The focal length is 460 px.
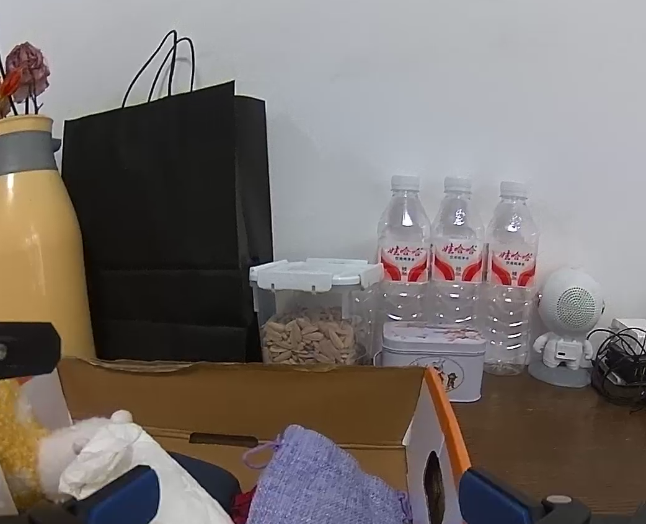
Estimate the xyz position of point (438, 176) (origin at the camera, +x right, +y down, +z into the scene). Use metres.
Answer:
(0.140, -0.109, 0.550)

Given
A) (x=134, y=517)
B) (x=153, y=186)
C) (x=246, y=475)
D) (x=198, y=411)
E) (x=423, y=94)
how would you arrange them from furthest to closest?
(x=423, y=94) → (x=153, y=186) → (x=198, y=411) → (x=246, y=475) → (x=134, y=517)

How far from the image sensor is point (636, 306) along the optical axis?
1.700 ft

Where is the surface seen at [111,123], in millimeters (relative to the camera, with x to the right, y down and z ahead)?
(-252, -181, 507)

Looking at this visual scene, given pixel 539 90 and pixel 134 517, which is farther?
pixel 539 90

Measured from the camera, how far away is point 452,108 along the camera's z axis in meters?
0.537

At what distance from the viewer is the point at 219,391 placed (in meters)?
0.348

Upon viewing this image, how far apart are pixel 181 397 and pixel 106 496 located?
10.75 inches

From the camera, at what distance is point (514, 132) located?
52.6 cm

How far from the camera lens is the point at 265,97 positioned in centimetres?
57.4

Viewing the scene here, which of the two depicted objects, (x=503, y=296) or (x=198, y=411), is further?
(x=503, y=296)

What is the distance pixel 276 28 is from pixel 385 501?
0.564 meters

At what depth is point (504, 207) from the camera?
0.513 meters

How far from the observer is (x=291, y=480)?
0.726 ft

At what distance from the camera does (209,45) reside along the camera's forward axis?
577 millimetres

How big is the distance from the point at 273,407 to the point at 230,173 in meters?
0.246

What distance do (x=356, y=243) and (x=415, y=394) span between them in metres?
0.274

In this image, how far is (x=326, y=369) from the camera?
0.337 meters

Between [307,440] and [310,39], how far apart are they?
498 mm

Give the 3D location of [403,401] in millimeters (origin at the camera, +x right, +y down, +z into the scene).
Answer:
(62, 104, 334)

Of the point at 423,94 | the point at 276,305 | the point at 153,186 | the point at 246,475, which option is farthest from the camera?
the point at 423,94

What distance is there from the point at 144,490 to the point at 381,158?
50.4 centimetres

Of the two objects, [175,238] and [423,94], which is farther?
[423,94]
